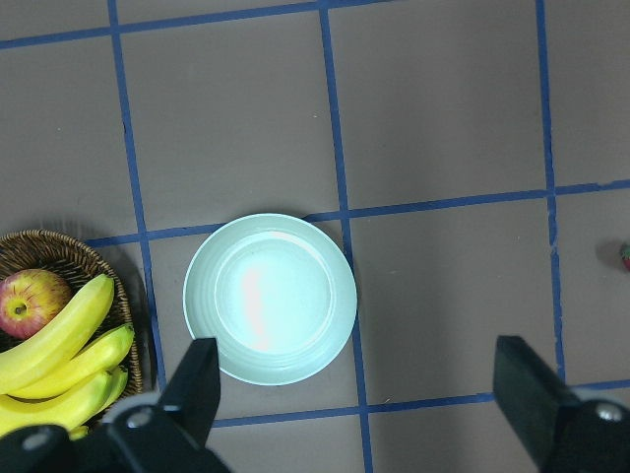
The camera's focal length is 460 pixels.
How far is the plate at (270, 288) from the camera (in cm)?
51.8
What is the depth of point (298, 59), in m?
0.517
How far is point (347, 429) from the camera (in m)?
0.556
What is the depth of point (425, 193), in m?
0.529
